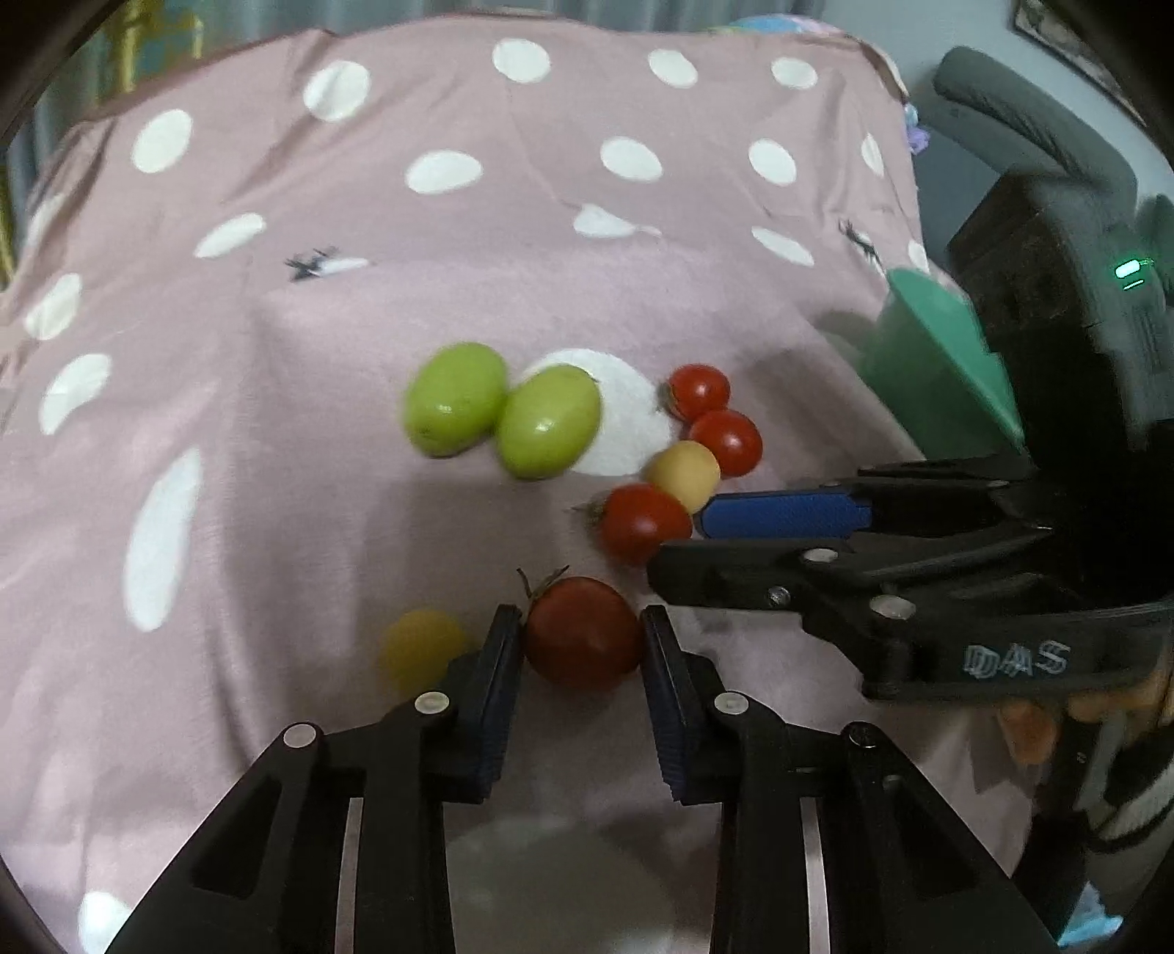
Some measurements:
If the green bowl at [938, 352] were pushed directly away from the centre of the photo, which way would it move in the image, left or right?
Right.
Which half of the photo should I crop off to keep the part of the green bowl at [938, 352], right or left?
Left.
